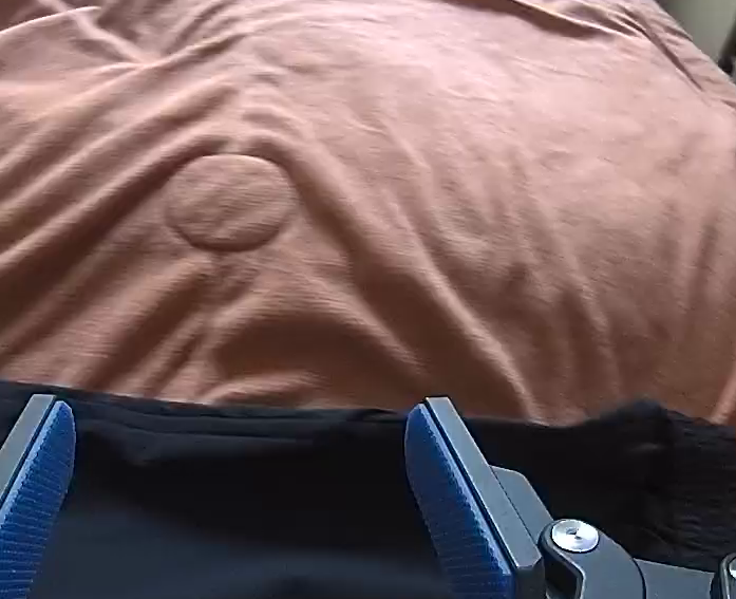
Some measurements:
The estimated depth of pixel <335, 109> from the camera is 0.297 m.
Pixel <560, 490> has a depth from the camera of 0.218 m.
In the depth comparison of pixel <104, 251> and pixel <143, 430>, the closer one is pixel <143, 430>.
